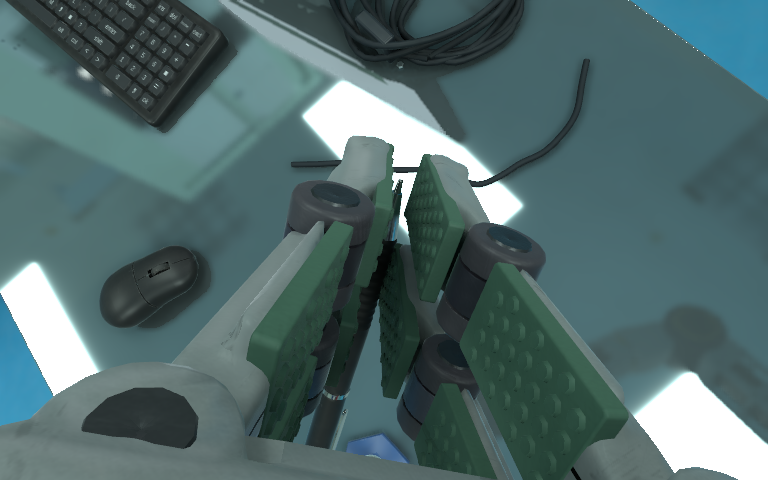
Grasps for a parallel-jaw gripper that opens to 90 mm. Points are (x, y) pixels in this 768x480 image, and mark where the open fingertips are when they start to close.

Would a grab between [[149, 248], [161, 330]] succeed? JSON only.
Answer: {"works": true}

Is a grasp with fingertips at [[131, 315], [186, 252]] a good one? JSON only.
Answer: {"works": false, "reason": "too_narrow"}

